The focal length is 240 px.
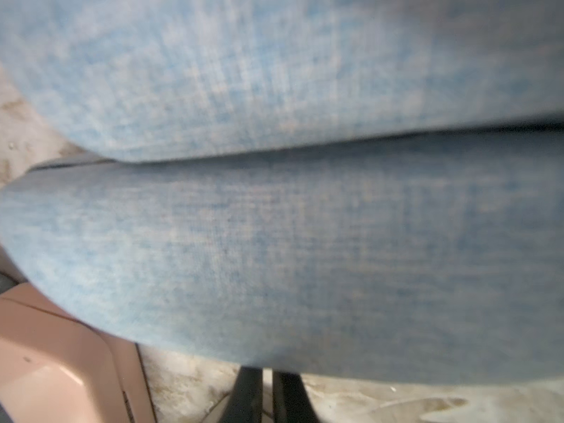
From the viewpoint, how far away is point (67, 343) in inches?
3.60

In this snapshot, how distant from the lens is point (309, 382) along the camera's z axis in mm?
111

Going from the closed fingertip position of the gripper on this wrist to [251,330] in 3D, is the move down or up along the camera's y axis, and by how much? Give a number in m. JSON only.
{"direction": "up", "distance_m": 0.026}

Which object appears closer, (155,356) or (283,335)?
(283,335)

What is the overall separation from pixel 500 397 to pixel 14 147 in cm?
20.6

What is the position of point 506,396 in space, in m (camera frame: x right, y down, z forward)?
(0.083, 0.064, 0.094)

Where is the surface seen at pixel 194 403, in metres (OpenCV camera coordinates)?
(-0.052, 0.106, 0.138)

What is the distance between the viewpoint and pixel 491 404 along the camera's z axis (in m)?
0.097

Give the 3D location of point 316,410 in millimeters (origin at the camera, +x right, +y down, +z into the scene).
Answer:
(17, 91, 119)

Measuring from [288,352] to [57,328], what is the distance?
0.106m

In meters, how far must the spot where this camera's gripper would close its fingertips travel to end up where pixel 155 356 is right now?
0.074

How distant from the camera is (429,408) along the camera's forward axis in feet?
0.341

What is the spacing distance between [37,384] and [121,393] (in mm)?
34

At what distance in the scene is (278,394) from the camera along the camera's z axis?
0.068 metres

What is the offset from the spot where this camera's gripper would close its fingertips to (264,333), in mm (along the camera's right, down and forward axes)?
(1, -26, -44)

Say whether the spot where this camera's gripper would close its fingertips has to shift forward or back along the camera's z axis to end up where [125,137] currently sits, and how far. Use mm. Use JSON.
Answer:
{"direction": "back", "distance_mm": 47}

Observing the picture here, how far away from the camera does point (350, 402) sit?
4.41 inches

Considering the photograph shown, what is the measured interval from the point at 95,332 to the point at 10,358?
0.103 feet

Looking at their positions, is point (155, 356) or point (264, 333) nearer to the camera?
point (264, 333)

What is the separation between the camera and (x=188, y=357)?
0.120 m

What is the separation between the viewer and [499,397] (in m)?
0.095

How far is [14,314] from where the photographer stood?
0.316 feet

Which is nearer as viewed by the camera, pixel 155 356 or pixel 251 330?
pixel 251 330

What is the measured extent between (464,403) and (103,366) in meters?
0.148

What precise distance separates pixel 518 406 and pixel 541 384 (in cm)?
1.4
